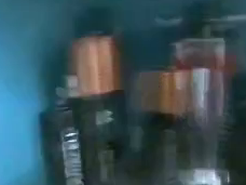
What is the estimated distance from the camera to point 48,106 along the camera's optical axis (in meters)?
0.12

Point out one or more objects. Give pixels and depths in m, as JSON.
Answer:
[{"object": "silvery battery", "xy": [199, 151], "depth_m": 0.112}]

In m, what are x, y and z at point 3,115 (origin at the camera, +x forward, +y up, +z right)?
(0.119, -0.007, -0.038)

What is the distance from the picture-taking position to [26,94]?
12.1cm

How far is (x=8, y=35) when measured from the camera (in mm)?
112

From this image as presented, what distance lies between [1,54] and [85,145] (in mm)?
40

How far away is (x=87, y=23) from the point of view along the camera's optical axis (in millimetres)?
115

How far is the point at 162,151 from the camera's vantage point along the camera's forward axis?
83mm

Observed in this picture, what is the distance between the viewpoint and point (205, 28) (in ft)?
0.36

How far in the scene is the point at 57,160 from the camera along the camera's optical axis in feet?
0.41

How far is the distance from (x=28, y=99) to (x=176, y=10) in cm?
5.7

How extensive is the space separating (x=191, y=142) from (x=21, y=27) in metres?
0.07

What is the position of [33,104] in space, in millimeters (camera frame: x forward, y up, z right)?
(123, -4, -30)

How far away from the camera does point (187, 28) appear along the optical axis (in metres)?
0.11
